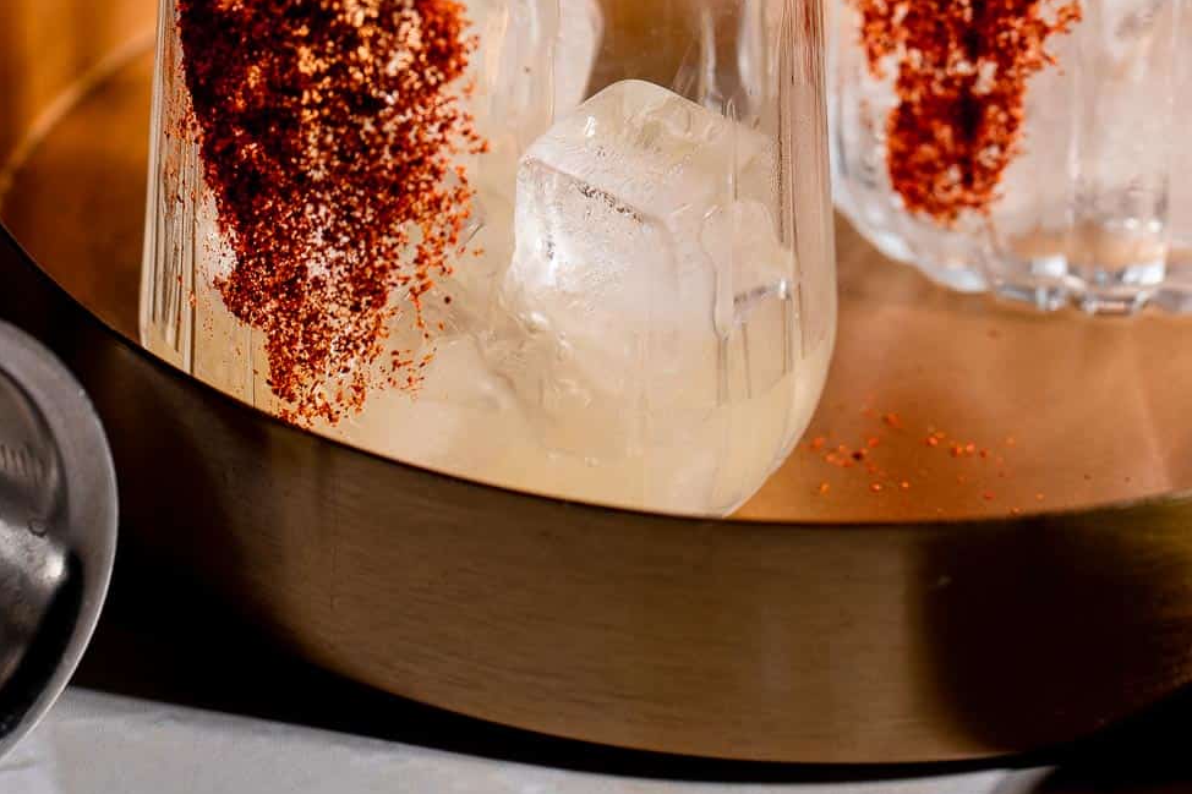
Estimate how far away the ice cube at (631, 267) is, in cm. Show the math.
Opposite edges: (648, 83), (648, 410)
Physical size ≈ 4.0 cm
Apparent size = 410 − 83 = 327 px
Focal length ≈ 5180 px
Depth = focal length × physical size / apparent size = 5180 × 4.0 / 327 = 63.4 cm
